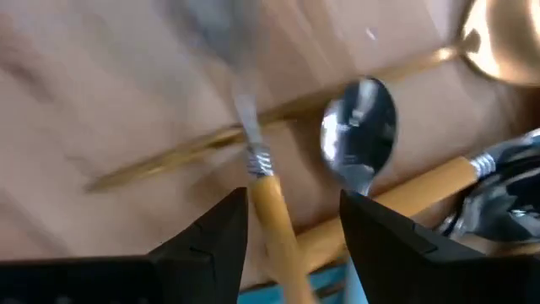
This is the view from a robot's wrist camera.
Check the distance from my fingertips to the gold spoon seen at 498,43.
4.0 in.
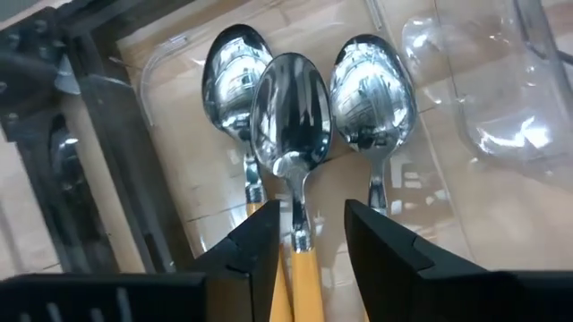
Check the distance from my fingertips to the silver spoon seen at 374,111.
2.2 in.
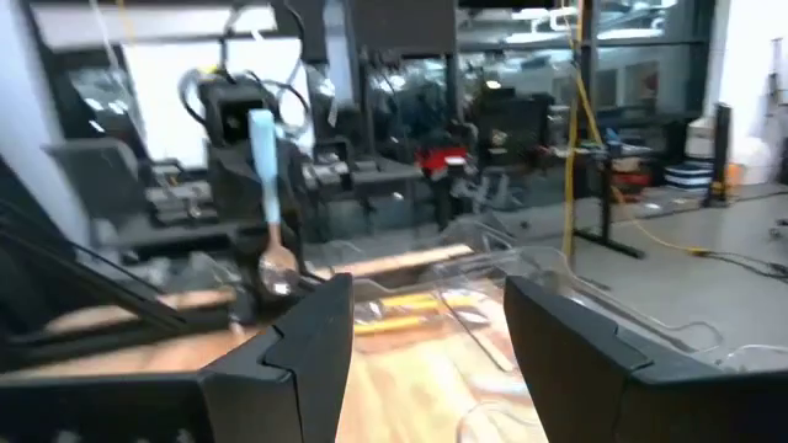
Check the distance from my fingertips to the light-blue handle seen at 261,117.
11.0 in.
